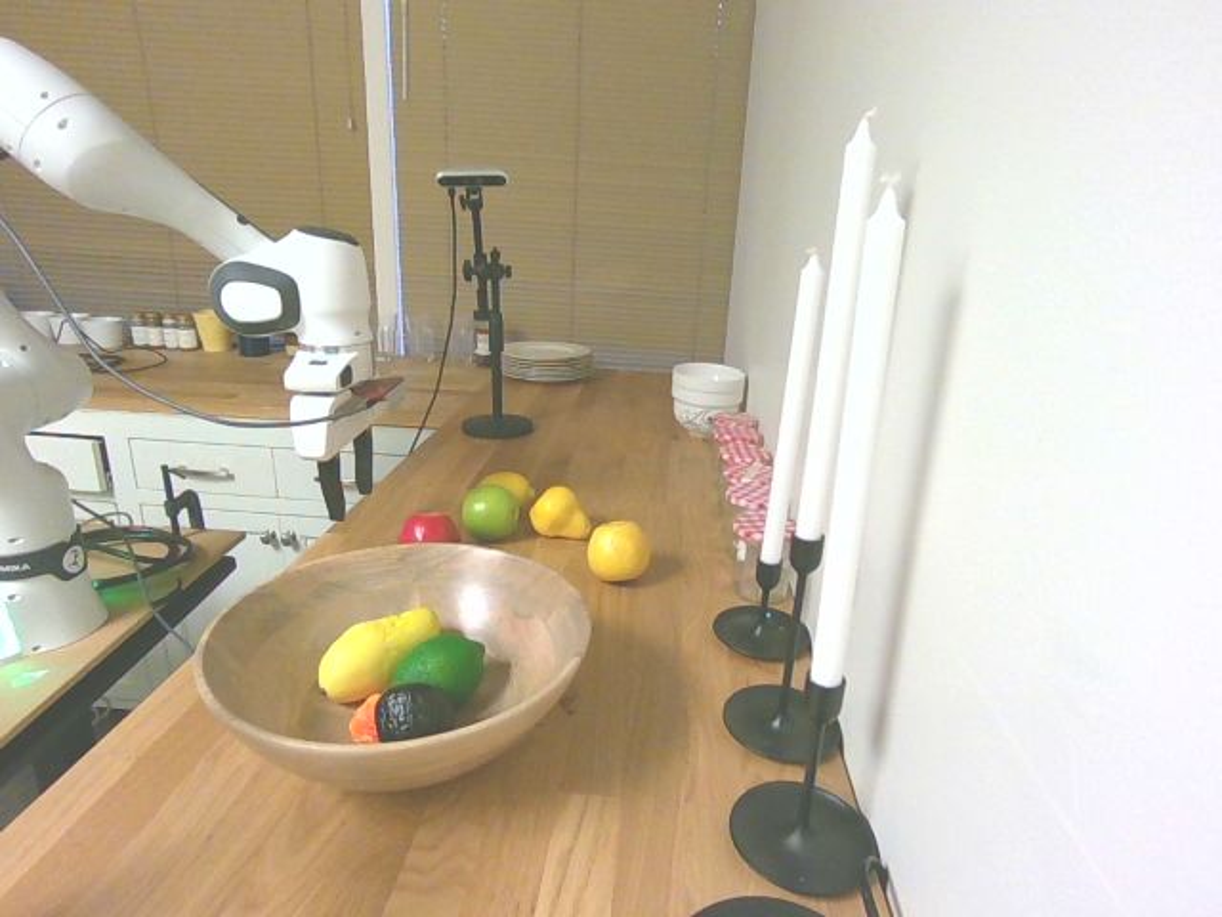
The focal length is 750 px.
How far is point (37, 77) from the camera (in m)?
0.779
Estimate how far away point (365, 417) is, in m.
0.971
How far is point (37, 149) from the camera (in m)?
0.788
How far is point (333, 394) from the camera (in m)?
0.857
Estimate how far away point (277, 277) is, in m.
0.840
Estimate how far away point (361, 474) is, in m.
1.014
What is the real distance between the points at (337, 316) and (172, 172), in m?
0.265
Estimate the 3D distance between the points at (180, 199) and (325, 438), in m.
0.354
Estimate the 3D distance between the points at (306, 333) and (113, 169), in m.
0.260
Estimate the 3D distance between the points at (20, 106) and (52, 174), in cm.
6.8
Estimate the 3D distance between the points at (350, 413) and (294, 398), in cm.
8.3
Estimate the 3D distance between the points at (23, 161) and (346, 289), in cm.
35.5
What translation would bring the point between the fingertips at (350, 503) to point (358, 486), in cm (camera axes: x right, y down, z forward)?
-0.2, -2.1, 3.5
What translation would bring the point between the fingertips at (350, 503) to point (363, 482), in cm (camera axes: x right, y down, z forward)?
0.7, -2.7, 3.3
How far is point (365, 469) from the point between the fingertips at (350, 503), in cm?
5.3
